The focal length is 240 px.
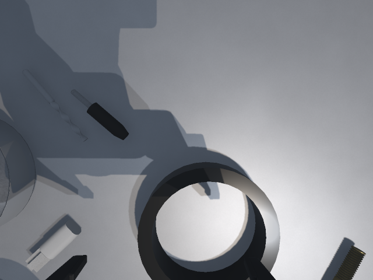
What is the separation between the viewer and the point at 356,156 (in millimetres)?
181

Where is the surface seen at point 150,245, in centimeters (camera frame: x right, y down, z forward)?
(-2.4, 6.9, 15.9)

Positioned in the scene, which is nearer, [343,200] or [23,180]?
[23,180]

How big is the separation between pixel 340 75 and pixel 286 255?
0.142m

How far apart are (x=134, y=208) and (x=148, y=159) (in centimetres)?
3.8

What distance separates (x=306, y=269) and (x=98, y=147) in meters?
0.184

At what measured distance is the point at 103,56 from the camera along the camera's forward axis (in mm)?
175

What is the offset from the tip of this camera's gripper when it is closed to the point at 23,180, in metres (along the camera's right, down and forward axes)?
(-0.098, -0.038, 0.031)

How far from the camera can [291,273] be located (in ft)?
0.610

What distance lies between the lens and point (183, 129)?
0.179 meters

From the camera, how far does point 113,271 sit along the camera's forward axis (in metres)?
0.184

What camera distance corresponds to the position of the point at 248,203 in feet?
0.598

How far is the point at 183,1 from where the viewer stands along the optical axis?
17.3 cm

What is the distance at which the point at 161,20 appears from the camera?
17.4 centimetres

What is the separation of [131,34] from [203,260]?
177mm

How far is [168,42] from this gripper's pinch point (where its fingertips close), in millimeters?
143

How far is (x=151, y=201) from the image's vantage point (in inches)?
6.18

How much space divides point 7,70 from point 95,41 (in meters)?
0.067

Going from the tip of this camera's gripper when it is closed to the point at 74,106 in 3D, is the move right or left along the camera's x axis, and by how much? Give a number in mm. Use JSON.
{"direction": "left", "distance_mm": 71}

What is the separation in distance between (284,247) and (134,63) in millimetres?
179

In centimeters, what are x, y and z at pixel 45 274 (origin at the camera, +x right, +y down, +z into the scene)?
(-10.8, 10.3, 18.4)

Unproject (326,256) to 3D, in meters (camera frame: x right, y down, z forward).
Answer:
(0.108, 0.090, 0.186)
